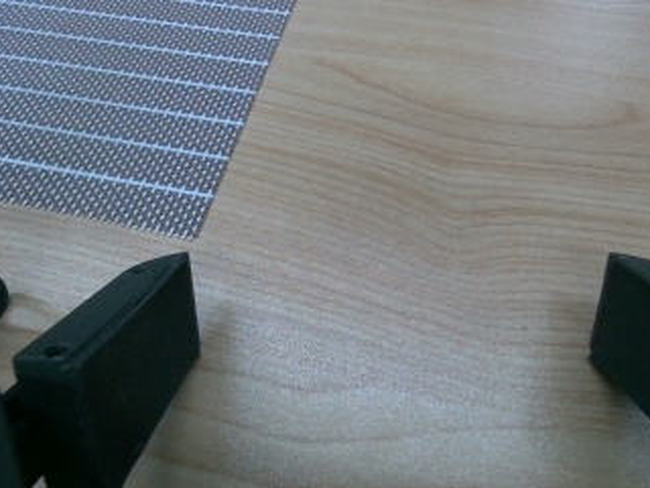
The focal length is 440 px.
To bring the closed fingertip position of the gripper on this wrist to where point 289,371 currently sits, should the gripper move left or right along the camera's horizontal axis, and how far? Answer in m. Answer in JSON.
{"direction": "left", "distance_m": 0.025}

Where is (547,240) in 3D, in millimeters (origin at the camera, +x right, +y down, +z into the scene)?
(56, -1, 108)

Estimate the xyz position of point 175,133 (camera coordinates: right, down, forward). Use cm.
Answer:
(-4.3, -3.2, 13.0)

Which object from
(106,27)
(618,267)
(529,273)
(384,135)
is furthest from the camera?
(106,27)

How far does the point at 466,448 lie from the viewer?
0.09 metres

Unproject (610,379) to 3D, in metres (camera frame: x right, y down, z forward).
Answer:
(0.062, 0.030, 0.092)

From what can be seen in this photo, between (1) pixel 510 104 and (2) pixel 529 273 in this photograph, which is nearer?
(2) pixel 529 273

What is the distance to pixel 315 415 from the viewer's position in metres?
0.09

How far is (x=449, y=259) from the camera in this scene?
0.11 m

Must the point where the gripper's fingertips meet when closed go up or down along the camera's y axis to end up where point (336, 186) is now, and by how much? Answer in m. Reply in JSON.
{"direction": "up", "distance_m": 0.022}

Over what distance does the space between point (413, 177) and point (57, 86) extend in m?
0.11

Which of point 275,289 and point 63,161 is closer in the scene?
point 275,289

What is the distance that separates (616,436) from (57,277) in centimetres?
13.2

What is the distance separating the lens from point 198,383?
0.321 feet

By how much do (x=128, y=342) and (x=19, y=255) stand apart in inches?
2.74

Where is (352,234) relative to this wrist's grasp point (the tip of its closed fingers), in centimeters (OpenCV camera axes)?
(-1.0, -0.9, 0.1)

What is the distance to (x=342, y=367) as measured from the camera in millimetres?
97

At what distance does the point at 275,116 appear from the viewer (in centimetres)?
13.1

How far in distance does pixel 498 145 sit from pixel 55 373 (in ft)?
0.38

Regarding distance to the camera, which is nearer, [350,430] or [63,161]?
[350,430]

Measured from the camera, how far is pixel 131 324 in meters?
0.07

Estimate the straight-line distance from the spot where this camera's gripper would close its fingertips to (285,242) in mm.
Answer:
28

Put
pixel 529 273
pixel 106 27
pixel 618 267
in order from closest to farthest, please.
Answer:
pixel 618 267
pixel 529 273
pixel 106 27

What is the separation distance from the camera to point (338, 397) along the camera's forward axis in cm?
9.4

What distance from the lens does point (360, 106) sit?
131mm

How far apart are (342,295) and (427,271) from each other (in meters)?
0.02
